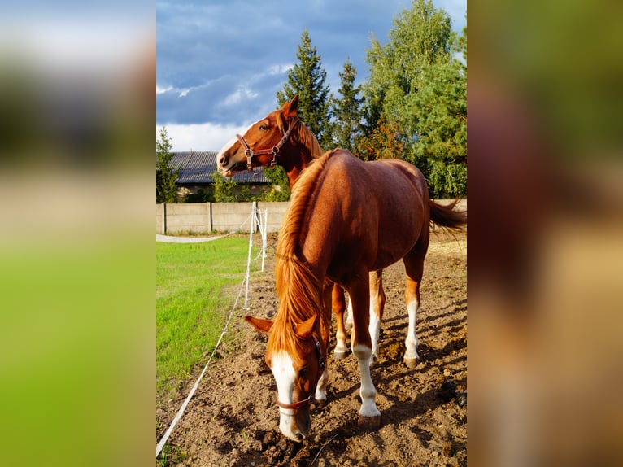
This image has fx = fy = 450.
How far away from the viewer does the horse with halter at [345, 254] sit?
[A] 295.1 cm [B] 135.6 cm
A
